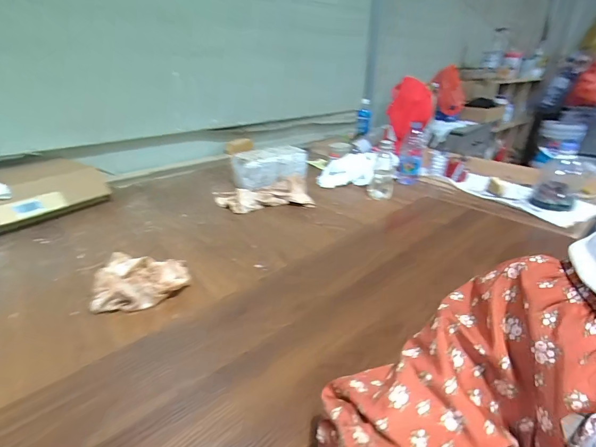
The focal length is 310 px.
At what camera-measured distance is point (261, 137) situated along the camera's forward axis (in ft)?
4.883

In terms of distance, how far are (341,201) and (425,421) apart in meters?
0.716

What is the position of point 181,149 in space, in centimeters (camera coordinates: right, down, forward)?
(-47.6, -30.0, 125.6)

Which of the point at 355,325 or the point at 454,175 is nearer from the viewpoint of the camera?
the point at 355,325

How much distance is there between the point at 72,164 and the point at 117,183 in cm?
16.2

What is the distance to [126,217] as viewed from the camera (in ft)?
2.662

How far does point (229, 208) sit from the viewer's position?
84.2cm

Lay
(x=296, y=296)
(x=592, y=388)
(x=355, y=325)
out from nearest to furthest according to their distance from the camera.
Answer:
(x=592, y=388) → (x=355, y=325) → (x=296, y=296)

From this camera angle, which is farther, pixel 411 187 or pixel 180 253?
pixel 411 187

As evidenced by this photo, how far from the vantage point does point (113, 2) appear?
1.087m

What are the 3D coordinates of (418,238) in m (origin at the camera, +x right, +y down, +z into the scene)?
(0.267, 0.034, 0.683)

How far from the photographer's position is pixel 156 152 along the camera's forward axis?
121.5 centimetres

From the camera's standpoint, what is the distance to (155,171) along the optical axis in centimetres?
113.8

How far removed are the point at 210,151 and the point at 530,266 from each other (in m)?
1.270

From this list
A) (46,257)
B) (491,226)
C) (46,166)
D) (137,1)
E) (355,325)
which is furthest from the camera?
(137,1)

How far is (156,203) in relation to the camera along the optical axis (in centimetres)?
90.0

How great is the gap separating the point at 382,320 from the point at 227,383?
23.6 centimetres

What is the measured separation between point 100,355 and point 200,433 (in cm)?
20.7

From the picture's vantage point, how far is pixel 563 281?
0.212 meters

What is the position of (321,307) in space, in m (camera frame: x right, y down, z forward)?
(0.037, 0.134, 0.488)

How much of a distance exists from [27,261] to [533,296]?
0.836 meters

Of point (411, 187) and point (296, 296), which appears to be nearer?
point (296, 296)

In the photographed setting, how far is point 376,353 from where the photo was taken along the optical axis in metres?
0.406
